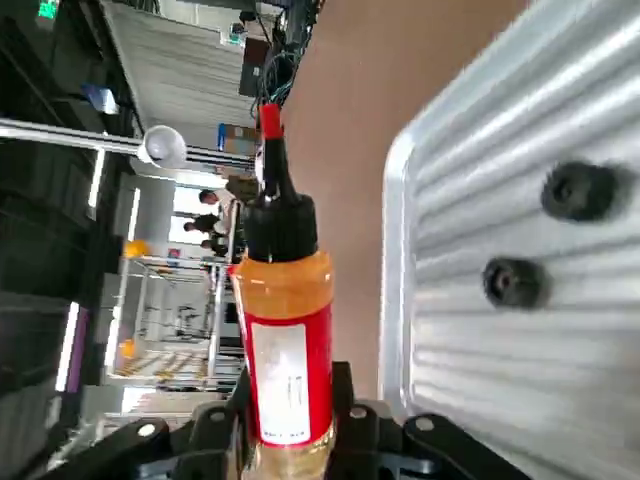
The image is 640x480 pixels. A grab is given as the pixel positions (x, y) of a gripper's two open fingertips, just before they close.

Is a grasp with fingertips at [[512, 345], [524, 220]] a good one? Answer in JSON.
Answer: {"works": true}

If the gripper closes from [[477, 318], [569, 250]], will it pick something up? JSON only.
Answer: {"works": true}

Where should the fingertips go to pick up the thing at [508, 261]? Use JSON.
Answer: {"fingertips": [[512, 333], [519, 232]]}

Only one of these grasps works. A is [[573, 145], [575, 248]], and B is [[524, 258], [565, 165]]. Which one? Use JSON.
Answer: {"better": "A", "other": "slips"}

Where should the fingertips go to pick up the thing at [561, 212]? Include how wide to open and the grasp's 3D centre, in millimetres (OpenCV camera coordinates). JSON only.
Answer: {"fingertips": [[562, 250], [601, 131]], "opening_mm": 43, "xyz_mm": [92, -17, 136]}

